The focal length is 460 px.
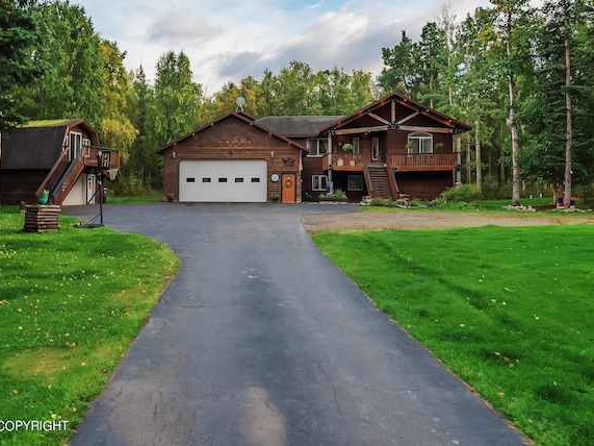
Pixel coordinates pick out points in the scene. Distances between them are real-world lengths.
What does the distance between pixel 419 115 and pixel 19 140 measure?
94.8ft

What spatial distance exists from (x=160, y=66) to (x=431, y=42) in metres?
36.2

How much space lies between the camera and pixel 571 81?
1189 inches

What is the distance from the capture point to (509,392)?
15.6 ft

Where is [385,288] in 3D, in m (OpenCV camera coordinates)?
(1.76, 1.30, 9.14)

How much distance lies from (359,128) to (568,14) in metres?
14.9

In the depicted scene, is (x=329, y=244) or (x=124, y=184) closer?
(x=329, y=244)

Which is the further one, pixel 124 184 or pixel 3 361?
pixel 124 184

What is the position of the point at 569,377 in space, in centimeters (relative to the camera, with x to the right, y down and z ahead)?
(299, 169, 507)

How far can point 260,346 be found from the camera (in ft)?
19.5

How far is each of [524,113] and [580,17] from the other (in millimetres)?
6649

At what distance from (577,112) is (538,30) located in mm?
5751

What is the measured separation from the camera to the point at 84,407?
13.8 feet

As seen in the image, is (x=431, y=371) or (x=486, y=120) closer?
(x=431, y=371)

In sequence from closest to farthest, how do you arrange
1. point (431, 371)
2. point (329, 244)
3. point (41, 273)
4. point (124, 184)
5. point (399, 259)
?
point (431, 371) → point (41, 273) → point (399, 259) → point (329, 244) → point (124, 184)

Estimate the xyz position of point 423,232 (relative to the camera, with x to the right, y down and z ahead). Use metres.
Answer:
(4.50, 0.35, 16.29)

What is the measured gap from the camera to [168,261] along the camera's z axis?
1155cm

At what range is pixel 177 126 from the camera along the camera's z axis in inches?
1848

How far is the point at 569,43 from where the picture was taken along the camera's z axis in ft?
96.2

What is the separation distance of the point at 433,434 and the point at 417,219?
1809cm

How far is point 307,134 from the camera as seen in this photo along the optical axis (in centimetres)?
3825

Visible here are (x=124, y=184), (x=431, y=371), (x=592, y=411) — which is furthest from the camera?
(x=124, y=184)

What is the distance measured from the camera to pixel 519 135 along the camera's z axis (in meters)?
38.1
